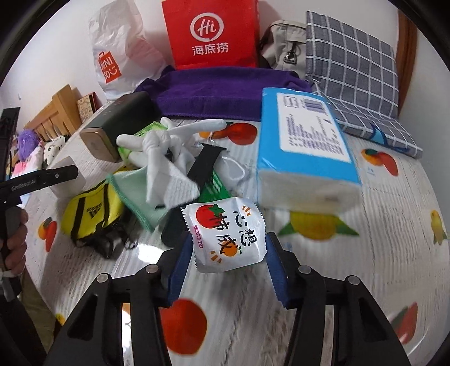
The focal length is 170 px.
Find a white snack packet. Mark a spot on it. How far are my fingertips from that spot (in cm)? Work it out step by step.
Where the fingertips would meet: pixel (229, 239), depth ≈ 12.9 cm
White snack packet: pixel (227, 229), depth ≈ 12.4 cm
Forward = object depth - fingertip depth = 12.4 - 12.9 = -0.5 cm
Right of the fingertips ≈ -0.2 cm
Down from the fingertips ≈ -0.9 cm
Total distance = √(forward² + right² + down²) = √((-0.5)² + (-0.2)² + (-0.9)²) = 1.0 cm
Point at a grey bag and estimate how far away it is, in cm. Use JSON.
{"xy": [292, 57], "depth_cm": 30.2}
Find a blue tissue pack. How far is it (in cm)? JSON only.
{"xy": [306, 169], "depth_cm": 11.7}
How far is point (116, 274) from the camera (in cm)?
13.0
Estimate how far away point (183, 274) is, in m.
0.086
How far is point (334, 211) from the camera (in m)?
0.147
